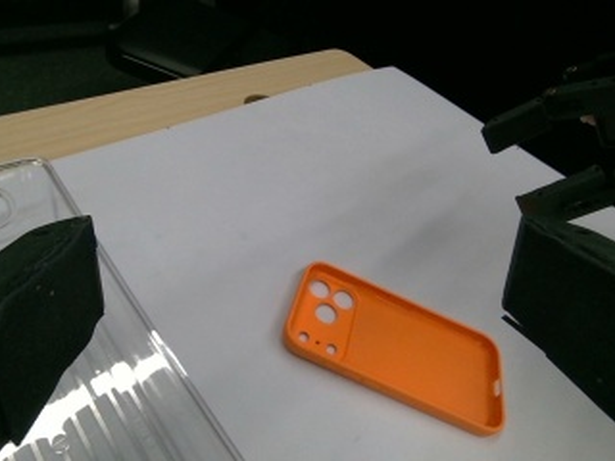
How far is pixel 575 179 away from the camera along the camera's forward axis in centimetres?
22.5

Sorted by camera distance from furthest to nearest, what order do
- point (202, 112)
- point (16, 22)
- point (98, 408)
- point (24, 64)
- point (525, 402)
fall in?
point (16, 22) → point (24, 64) → point (202, 112) → point (525, 402) → point (98, 408)

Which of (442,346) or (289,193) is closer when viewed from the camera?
(442,346)

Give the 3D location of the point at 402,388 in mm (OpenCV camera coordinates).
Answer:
(60, 100, 269)

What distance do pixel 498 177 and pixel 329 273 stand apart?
0.29m

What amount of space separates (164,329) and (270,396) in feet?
0.25

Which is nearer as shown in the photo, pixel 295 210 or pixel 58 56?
pixel 295 210

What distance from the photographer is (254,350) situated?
0.26 m

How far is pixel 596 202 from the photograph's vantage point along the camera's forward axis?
0.23 meters

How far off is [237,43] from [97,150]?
550 mm

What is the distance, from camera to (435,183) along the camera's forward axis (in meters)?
0.45

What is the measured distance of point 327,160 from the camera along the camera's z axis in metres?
0.42

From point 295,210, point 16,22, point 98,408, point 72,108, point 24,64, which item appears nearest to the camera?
point 98,408

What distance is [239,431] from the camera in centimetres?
22.9

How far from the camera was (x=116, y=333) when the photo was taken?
0.796 ft

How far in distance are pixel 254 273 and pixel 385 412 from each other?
0.414ft

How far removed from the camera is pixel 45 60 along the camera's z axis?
1.42 m

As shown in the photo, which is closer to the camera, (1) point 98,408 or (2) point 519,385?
(1) point 98,408

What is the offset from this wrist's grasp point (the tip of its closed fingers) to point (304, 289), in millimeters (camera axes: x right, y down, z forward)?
(-4, 35, 192)

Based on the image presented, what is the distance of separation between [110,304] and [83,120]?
0.735 feet

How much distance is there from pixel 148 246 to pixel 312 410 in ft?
0.51

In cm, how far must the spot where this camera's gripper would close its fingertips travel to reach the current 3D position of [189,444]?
16.1

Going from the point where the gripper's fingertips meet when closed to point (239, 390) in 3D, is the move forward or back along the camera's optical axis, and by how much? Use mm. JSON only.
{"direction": "forward", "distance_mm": 130}

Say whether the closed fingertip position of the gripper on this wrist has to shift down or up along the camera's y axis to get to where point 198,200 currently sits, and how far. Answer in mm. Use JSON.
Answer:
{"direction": "up", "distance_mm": 32}

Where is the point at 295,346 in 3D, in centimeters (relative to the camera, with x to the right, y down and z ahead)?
(-0.8, 7.4, 26.6)

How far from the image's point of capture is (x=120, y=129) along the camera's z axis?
0.39 m

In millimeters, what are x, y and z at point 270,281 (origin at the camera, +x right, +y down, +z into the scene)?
(-28, 37, 304)
